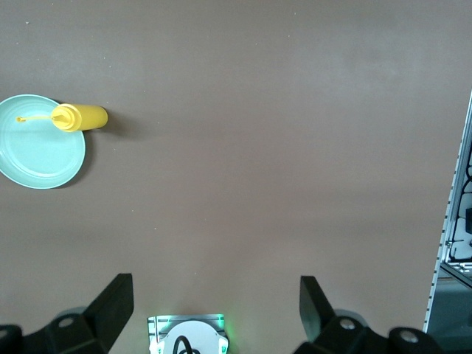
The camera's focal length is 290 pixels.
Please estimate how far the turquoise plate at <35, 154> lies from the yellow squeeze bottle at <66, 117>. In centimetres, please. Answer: 22.1
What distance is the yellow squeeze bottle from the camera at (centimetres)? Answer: 46.8
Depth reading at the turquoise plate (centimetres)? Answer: 61.6
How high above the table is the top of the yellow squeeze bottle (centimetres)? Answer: 15.5
